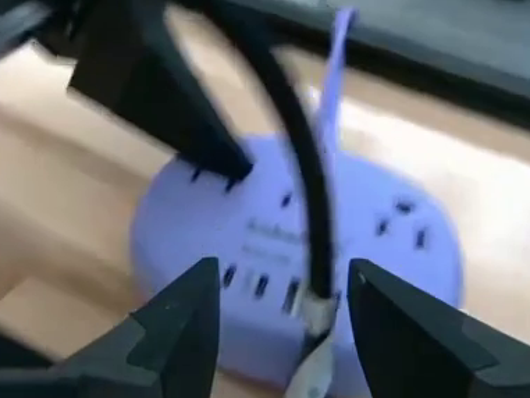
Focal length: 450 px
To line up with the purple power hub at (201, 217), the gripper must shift left.
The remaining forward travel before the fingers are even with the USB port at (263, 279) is 2 cm.
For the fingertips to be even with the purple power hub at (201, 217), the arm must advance 4 cm.
